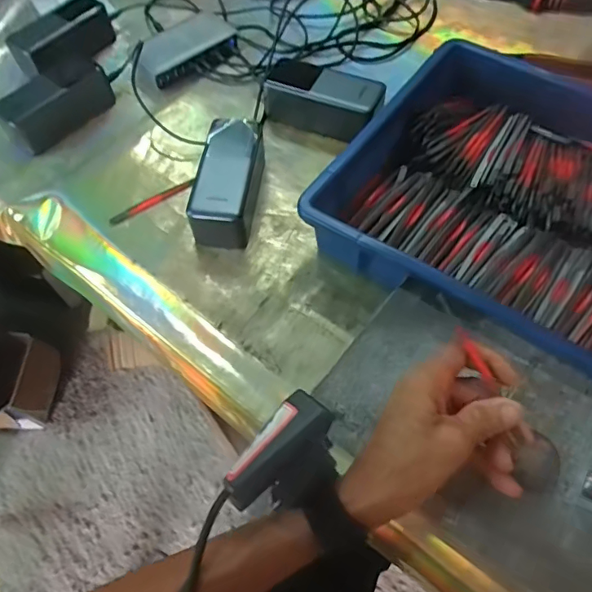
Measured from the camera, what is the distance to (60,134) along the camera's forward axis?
592 mm

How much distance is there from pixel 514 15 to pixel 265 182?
0.419m

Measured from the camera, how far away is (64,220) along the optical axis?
1.716ft

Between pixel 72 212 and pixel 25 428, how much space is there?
592 mm

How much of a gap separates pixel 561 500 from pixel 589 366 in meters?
0.104

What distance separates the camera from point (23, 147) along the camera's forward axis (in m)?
0.566

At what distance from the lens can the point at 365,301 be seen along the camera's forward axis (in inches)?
18.11

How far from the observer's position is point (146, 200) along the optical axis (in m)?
0.530

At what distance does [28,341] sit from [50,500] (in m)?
0.292

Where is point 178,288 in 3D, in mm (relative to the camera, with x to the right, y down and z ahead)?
(-112, -7, 479)

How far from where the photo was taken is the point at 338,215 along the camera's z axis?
1.558 ft

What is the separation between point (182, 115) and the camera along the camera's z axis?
1.913 ft

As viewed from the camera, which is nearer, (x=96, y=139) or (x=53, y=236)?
(x=53, y=236)

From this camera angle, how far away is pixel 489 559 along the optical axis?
1.050ft

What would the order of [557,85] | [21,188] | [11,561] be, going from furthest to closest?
[11,561], [21,188], [557,85]

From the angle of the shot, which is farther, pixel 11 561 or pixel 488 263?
pixel 11 561

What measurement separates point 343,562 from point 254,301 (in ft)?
0.822

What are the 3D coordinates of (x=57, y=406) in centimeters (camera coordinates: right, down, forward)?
(-46.2, 21.4, 96.8)

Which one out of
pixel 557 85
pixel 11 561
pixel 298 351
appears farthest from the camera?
pixel 11 561

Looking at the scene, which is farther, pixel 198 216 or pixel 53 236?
pixel 53 236

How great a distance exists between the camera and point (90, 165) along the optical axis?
1.878ft

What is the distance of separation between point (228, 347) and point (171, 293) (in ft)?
0.264

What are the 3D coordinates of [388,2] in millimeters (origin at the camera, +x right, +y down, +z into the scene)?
(125, -397, 678)
